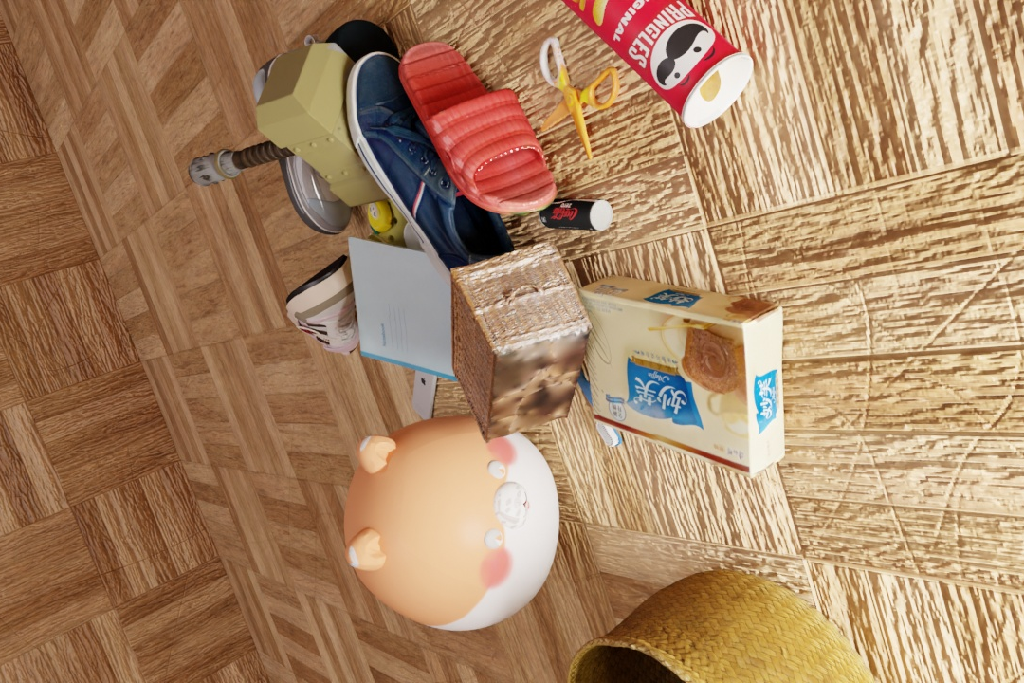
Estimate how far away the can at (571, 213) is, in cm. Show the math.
Edge pixels: (538, 215), (612, 215)
Real size parallel to the image plane ≈ 7.6 cm
Size in pixels = 612 - 538 = 74 px
Focal length ≈ 870 px
Distance = focal length · real size / size in pixels = 870 · 7.6 / 74 = 89.4 cm
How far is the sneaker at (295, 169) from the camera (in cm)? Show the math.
Edge pixels: (256, 72), (340, 234)
Real size parallel to the image plane ≈ 25.1 cm
Size in pixels = √((340 - 256)² + (234 - 72)²) = 182 px
Distance = focal length · real size / size in pixels = 870 · 25.1 / 182 = 120.0 cm
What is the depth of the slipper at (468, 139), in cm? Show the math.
Edge pixels: (434, 41), (523, 214)
Real size parallel to the image plane ≈ 20.3 cm
Size in pixels = √((523 - 434)² + (214 - 41)²) = 195 px
Distance = focal length · real size / size in pixels = 870 · 20.3 / 195 = 90.6 cm
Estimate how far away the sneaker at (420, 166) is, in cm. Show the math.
Edge pixels: (354, 64), (483, 261)
Real size parallel to the image plane ≈ 26.0 cm
Size in pixels = √((483 - 354)² + (261 - 64)²) = 235 px
Distance = focal length · real size / size in pixels = 870 · 26.0 / 235 = 96.3 cm
